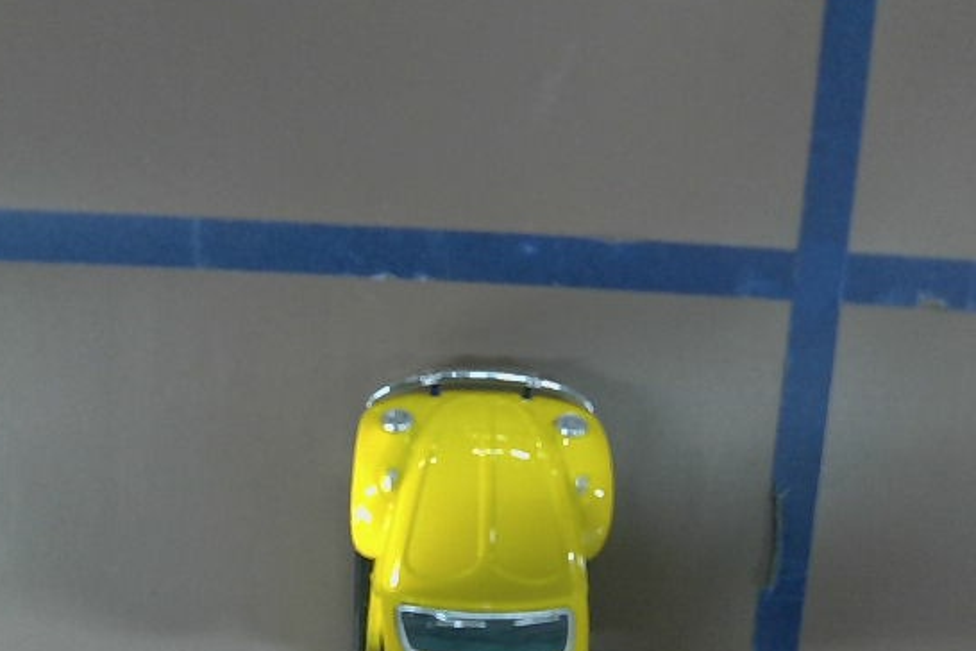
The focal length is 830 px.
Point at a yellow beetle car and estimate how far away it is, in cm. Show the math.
Location: (481, 467)
Endpoints: (369, 602), (587, 602)
Size in the image = 587 - 369 = 218 px
Physical size: about 3.6 cm
Distance from the camera = focal length * physical size / size in the image = 830 * 3.6 / 218 = 13.7 cm
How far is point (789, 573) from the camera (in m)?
0.173
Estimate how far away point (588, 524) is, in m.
0.143
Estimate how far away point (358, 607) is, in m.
0.170
